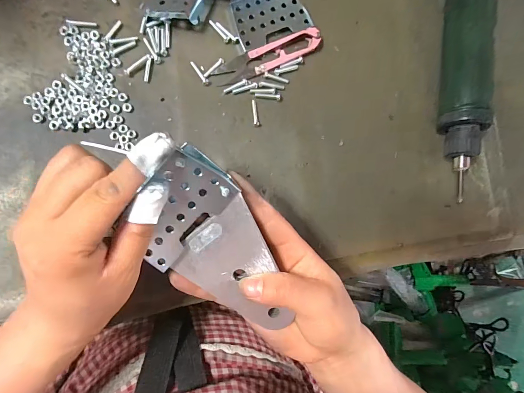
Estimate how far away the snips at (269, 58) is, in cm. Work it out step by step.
Edges: (218, 75), (320, 32)
Actual size ~ 9.8 cm
Apparent size = sqrt((320 - 218)**2 + (75 - 32)**2) = 111 px
Focal length ~ 310 px
Distance = focal length * actual size / apparent size = 310 * 9.8 / 111 = 27.4 cm
